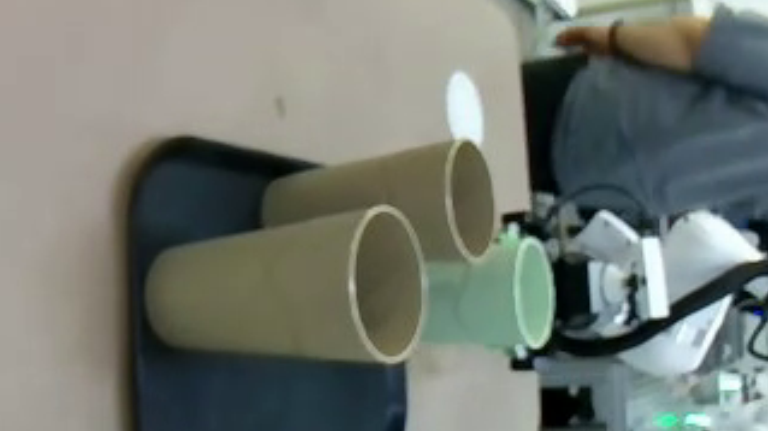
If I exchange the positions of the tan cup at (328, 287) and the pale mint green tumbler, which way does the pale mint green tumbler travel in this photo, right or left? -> left
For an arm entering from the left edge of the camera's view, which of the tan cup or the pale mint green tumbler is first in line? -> the tan cup
